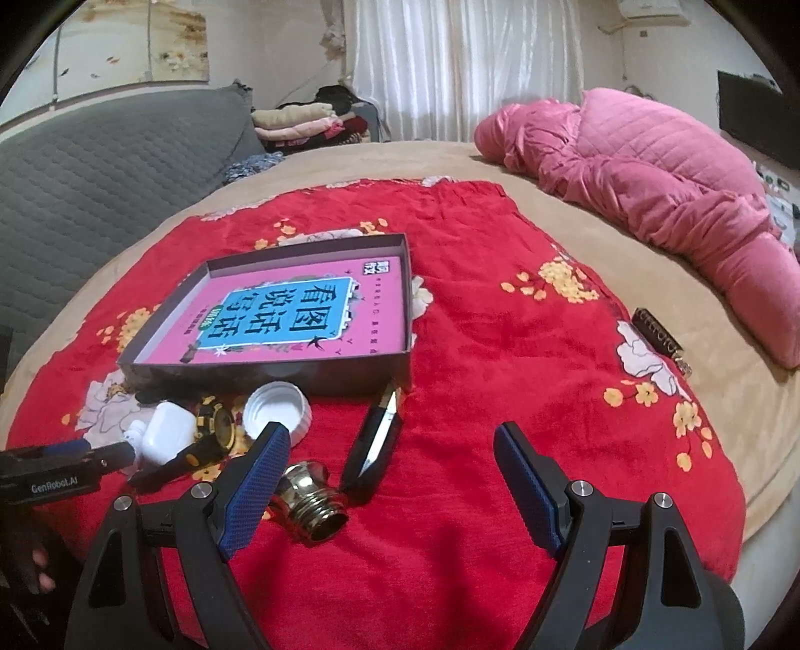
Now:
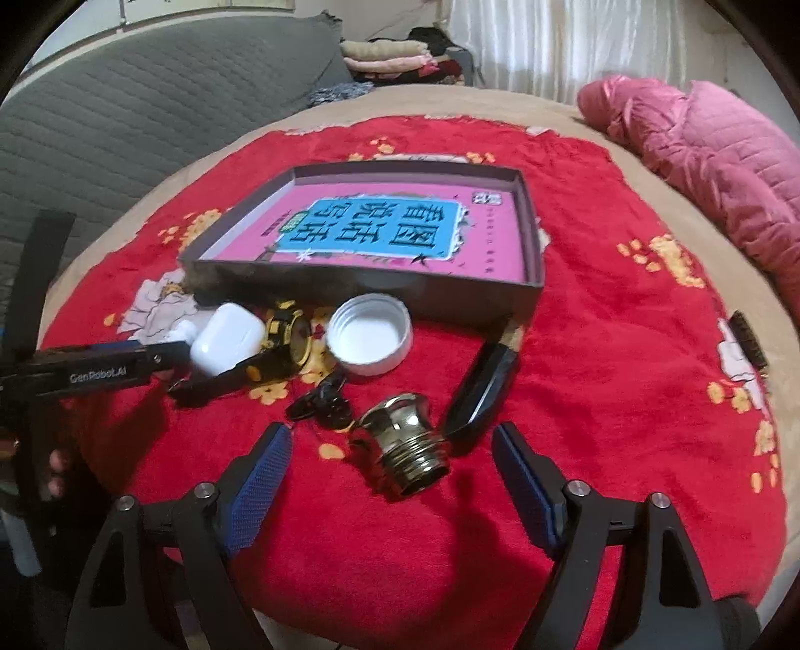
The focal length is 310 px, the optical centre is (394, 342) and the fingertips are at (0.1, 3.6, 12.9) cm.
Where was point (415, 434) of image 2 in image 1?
[311, 491]
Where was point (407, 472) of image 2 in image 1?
[310, 521]
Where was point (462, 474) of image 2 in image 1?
[362, 518]
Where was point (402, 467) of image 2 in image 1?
[305, 518]
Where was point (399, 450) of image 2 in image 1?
[300, 505]
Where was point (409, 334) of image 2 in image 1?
[307, 411]
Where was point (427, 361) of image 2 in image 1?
[327, 431]
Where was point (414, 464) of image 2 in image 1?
[314, 514]
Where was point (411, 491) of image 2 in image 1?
[322, 536]
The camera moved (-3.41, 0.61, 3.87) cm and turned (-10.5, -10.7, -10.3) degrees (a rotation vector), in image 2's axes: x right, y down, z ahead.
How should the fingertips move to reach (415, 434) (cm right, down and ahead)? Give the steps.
Match in image 1: (311, 491)
Lens distortion: too large to triangulate
Depth ~ 12.2 cm
Right of the camera = (x - centre x) * depth / focal length = (415 - 394) * 12.2 / 310 = 0.8 cm
Down from the camera = (y - centre y) * depth / focal length = (434 - 342) * 12.2 / 310 = 3.6 cm
From the fingertips = (right, down, depth) - fingertips = (0.8, 3.6, 12.2) - (0.1, 3.6, 12.9) = (0.7, 0.0, -0.7) cm
Would closing now pinch that exact spot? yes
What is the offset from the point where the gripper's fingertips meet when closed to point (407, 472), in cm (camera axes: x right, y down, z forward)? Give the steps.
Match in image 1: (310, 521)
Lens distortion: too large to triangulate
Depth ~ 11.5 cm
Right of the camera ~ 0.5 cm
Down from the camera ~ 5.1 cm
From the fingertips = (right, down, depth) - fingertips = (0.5, 5.1, 11.5) - (0.1, 3.6, 12.9) = (0.4, 1.5, -1.4) cm
Would closing now pinch that exact spot? maybe
